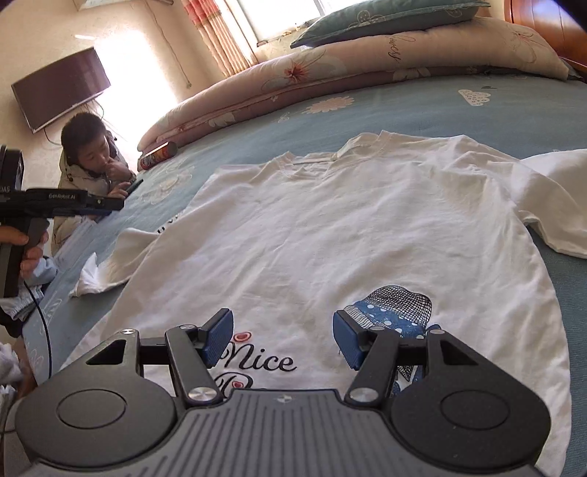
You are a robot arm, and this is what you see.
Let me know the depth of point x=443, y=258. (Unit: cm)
about 18.0 centimetres
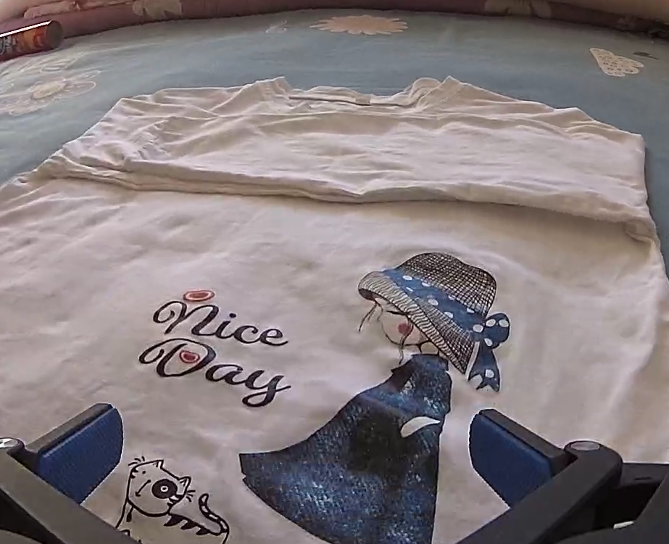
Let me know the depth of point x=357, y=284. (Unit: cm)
about 25.3 centimetres
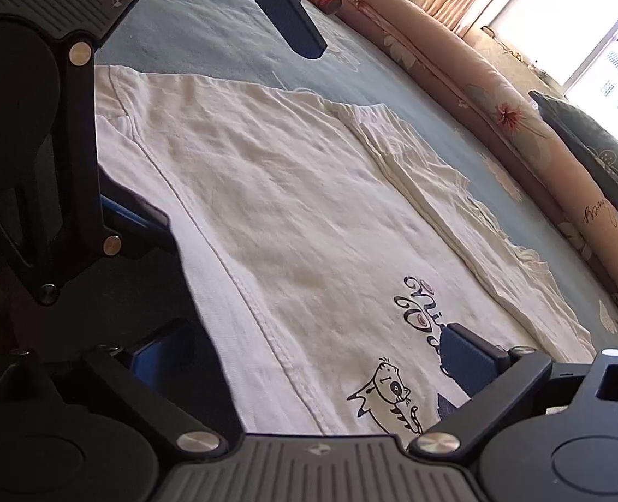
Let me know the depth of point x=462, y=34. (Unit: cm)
about 231.5 centimetres
